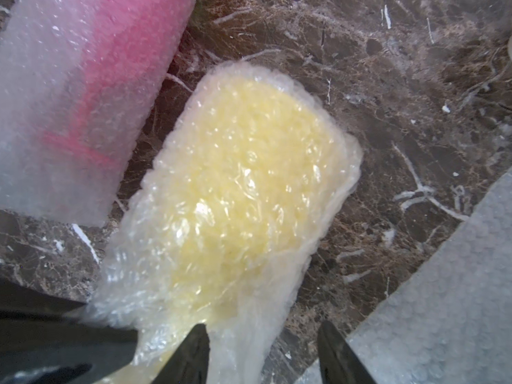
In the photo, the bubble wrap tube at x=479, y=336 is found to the right of the gripper.
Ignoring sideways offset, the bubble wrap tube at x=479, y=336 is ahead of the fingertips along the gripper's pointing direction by 4.8 centimetres.
